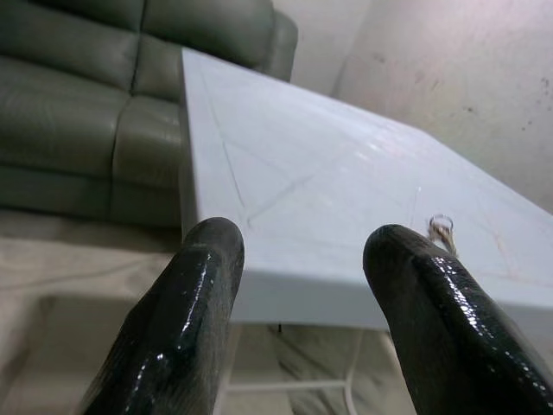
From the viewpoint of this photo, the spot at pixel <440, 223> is 385 mm away.
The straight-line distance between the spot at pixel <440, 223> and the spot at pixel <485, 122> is 927 mm.
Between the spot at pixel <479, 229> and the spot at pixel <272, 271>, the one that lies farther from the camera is the spot at pixel <479, 229>.
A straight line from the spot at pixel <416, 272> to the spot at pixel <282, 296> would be 144 mm long.
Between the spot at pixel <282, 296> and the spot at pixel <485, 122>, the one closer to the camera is the spot at pixel <282, 296>.
